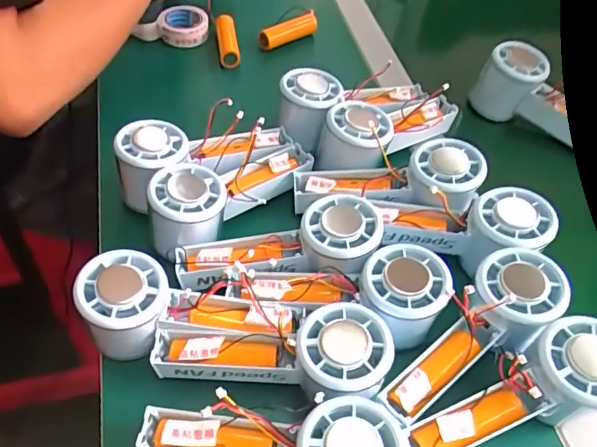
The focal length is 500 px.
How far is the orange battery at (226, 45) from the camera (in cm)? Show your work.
Edge pixels: (223, 14), (231, 69)
Physical span ≈ 6.2 cm
Span in the image = √((231 - 223)² + (69 - 14)²) = 56 px
Distance = focal length × physical span / span in the image = 500 × 6.2 / 56 = 55.4 cm
